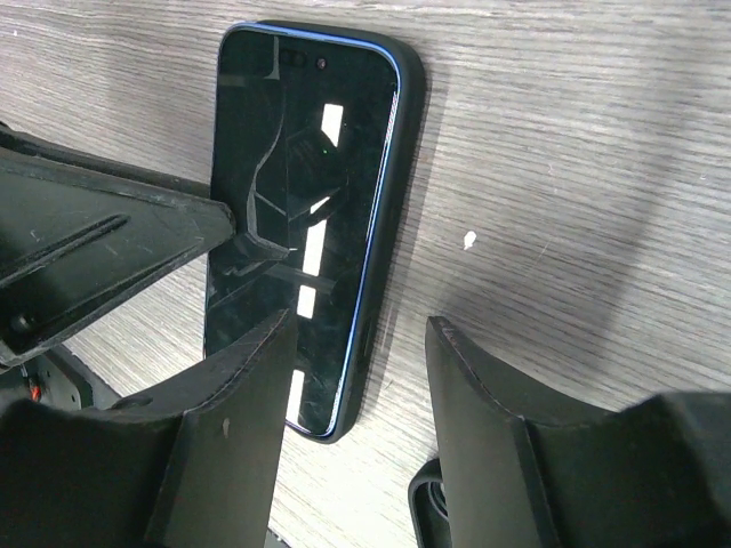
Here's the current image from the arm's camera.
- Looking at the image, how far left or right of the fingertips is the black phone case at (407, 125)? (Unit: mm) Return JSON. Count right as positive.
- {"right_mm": 14}
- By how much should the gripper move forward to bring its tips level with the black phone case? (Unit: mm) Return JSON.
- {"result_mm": 34}
